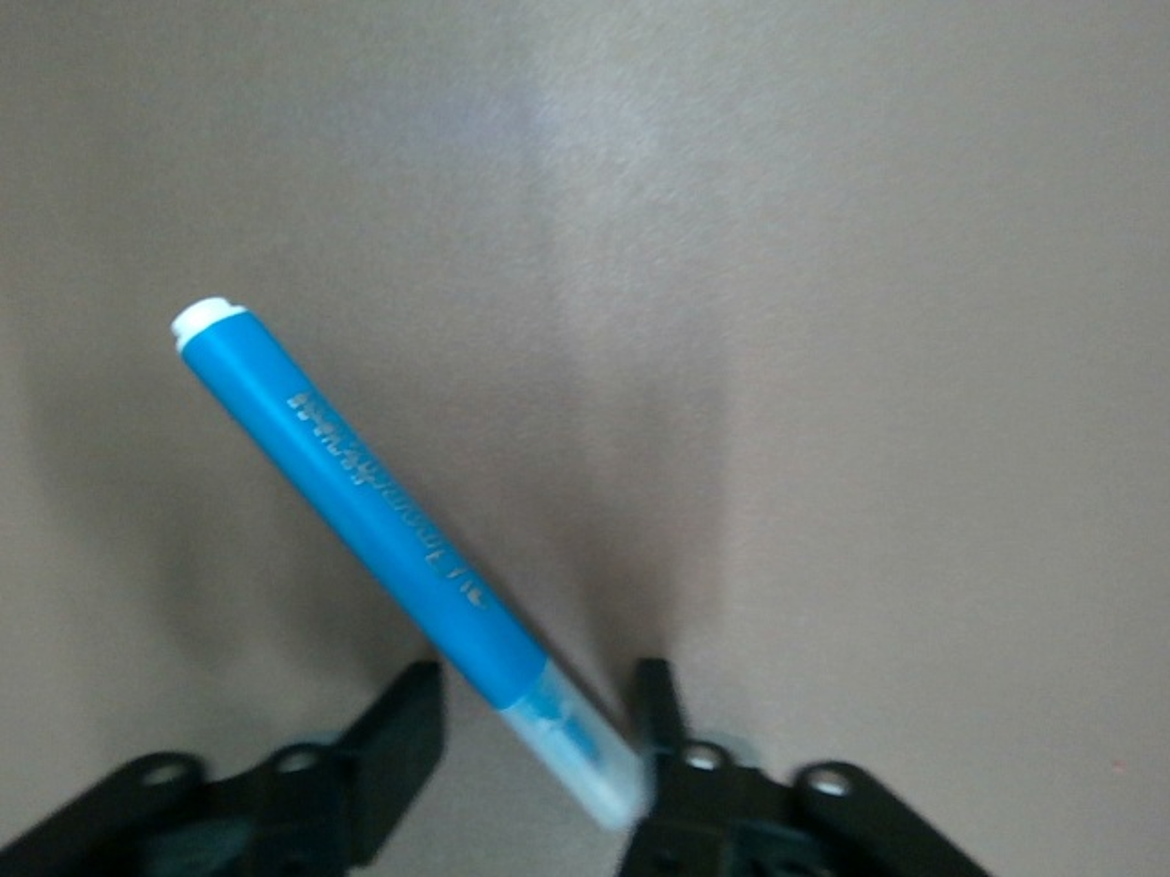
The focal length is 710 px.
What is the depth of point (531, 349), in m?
0.14
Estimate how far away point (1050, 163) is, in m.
0.14
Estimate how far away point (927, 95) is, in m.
0.14
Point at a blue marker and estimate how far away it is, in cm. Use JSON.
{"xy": [393, 538], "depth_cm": 12.5}
